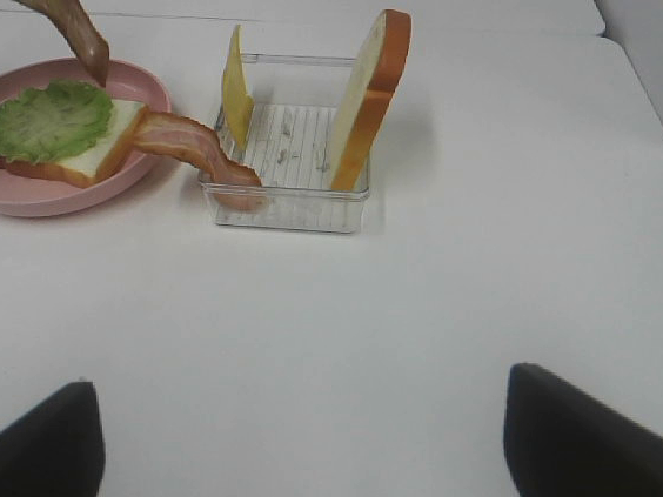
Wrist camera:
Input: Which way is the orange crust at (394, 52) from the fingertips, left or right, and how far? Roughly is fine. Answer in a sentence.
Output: The side-to-side move that centers the gripper on the orange crust at (394, 52) is 8 cm to the right.
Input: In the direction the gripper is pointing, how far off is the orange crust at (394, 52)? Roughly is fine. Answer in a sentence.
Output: The remaining forward travel before the fingers are even with the orange crust at (394, 52) is 33 cm.
